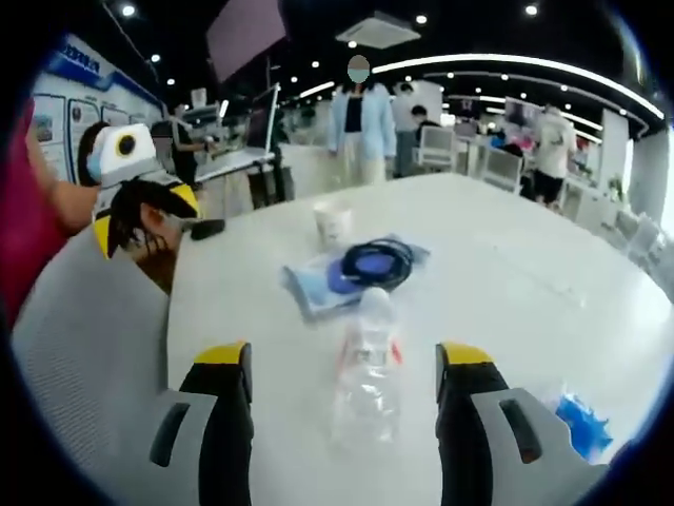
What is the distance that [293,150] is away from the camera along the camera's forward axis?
205.9cm

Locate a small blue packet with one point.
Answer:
(585, 422)

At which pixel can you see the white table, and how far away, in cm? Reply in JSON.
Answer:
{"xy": [506, 274], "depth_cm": 31.6}

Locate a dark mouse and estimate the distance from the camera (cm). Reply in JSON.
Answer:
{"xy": [207, 228], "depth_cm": 48.7}

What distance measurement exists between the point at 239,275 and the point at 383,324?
0.862ft

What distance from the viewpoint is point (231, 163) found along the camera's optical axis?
2.064 ft

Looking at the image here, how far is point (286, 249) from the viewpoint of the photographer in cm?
41.7

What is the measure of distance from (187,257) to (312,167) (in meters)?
1.771

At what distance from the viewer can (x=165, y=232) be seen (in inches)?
25.29

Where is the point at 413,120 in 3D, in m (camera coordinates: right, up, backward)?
(1.119, 2.010, -2.995)

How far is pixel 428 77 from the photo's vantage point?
3.625 meters

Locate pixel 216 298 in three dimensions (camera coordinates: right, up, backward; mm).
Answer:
(-194, -78, -299)

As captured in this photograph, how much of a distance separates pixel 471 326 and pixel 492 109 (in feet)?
18.263

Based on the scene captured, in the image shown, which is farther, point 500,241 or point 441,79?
point 441,79

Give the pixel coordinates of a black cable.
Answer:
[358,269]

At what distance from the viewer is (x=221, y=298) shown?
30.0cm

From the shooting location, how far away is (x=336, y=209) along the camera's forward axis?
0.400 meters

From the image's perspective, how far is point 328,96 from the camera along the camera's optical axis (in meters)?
4.320

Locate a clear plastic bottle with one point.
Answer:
[367, 364]

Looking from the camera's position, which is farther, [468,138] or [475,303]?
[468,138]

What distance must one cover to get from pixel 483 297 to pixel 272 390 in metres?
0.302

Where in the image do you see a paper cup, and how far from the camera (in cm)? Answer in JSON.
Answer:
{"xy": [334, 221], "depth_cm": 36.9}

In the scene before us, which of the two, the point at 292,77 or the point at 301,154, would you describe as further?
the point at 292,77
